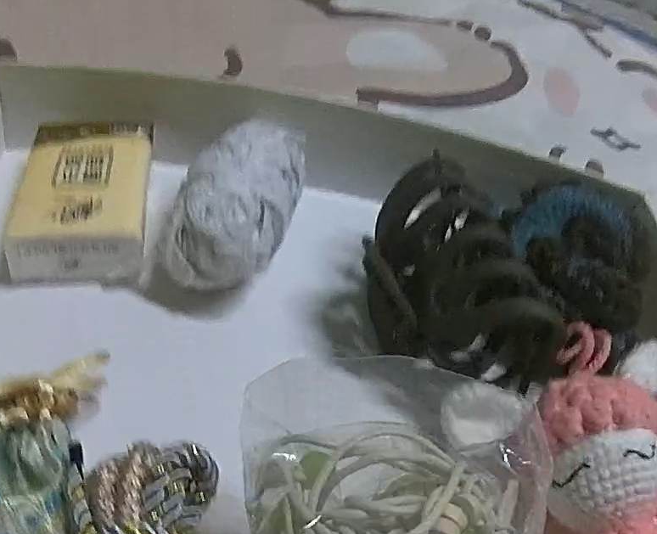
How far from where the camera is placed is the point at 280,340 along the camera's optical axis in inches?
9.28

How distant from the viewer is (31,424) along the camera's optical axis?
166mm

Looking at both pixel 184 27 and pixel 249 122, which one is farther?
pixel 184 27

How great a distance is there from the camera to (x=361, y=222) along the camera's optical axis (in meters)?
0.285

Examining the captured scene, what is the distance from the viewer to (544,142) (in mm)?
366

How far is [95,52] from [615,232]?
0.284 meters

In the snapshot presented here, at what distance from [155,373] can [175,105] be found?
120mm

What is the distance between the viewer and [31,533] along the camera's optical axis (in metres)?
0.143

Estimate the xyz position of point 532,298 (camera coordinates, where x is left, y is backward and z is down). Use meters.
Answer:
(-0.066, -0.198, 0.009)

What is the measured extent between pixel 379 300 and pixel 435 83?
0.204 m

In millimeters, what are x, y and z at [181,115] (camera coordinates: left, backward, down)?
(65, -273, -69)

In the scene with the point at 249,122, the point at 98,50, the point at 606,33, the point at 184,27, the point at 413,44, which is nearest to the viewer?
the point at 249,122

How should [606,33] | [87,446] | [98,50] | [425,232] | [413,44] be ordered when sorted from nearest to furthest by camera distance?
[87,446], [425,232], [98,50], [413,44], [606,33]

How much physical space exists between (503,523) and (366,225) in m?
0.178

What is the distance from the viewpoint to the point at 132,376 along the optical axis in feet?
0.709

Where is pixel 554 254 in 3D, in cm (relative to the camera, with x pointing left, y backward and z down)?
(-8.7, -23.7, -0.7)

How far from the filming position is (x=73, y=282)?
235 mm

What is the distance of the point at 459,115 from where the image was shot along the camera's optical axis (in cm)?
36.5

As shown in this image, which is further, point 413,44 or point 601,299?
point 413,44

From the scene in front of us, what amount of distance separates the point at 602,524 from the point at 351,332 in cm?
11.7

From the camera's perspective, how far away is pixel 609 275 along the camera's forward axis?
0.753 feet

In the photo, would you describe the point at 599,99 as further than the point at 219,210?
Yes

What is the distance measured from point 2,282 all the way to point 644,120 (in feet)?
1.360
